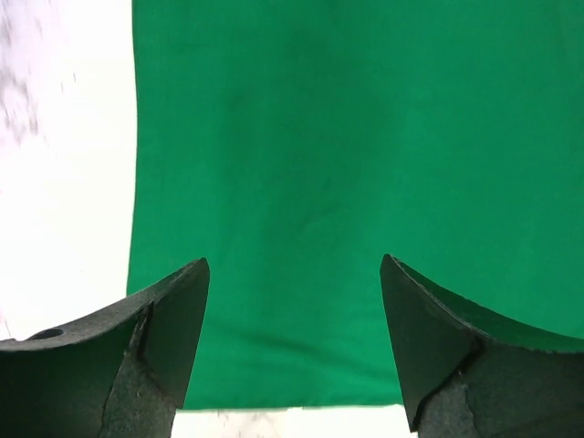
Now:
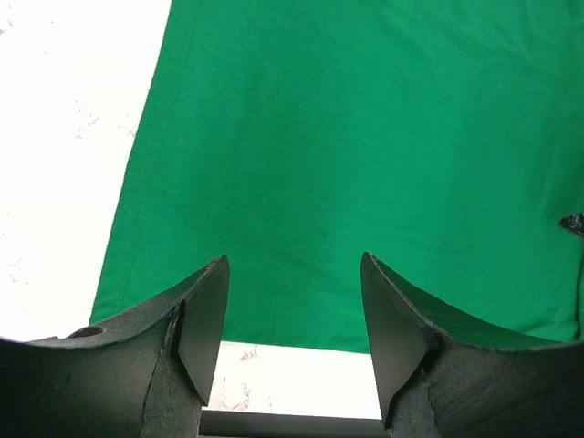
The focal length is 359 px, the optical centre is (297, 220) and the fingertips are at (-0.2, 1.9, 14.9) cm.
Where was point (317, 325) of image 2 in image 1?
[315, 388]
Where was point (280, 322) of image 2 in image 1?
[283, 390]
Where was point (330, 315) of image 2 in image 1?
[328, 380]
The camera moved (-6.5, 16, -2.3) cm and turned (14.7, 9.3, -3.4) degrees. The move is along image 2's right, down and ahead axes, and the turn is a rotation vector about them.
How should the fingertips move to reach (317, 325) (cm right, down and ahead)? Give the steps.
Match in image 1: (315, 388)
Lens distortion: small
With the camera's turn undone = (315, 388) rotated by (-14.7, -9.3, 3.4) degrees = (239, 520)
Disparity in y = 520 - 325 = 195 px
Pixels from centre = 520 - 220 = 300 px
Depth = (focal length * move down - pixels from centre * move ahead) / disparity = (359 * 16 - 300 * (-2.3)) / 195 = (5744 - (-690)) / 195 = 6434 / 195 = 33.0 cm
Right of the camera = (x - centre x) * depth / focal length = (317 - 297) * 33.0 / 359 = 1.8 cm
Down from the camera = (y - centre y) * depth / focal length = (325 - 220) * 33.0 / 359 = 9.7 cm
From the fingertips = (right, down, depth) - fingertips = (1.8, 9.7, 33.0) - (-0.2, 1.9, 14.9) = (2.0, 7.8, 18.1) cm
Would closing now pinch that exact spot? no
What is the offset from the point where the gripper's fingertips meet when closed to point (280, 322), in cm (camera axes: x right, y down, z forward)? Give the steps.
Match in image 1: (283, 390)
Lens distortion: small
With the camera's turn undone = (283, 390) rotated by (-14.7, -9.3, 3.4) degrees = (200, 525)
Disparity in y = 525 - 322 = 203 px
Pixels from centre = 525 - 220 = 305 px
Depth = (focal length * move down - pixels from centre * move ahead) / disparity = (359 * 16 - 305 * (-2.3)) / 203 = (5744 - (-701.5)) / 203 = 6445.5 / 203 = 31.8 cm
Right of the camera = (x - centre x) * depth / focal length = (280 - 297) * 31.8 / 359 = -1.5 cm
Down from the camera = (y - centre y) * depth / focal length = (322 - 220) * 31.8 / 359 = 9.0 cm
From the fingertips = (right, down, depth) - fingertips = (-1.5, 9.0, 31.8) - (-0.2, 1.9, 14.9) = (-1.3, 7.1, 16.9) cm
Would closing now pinch that exact spot? no
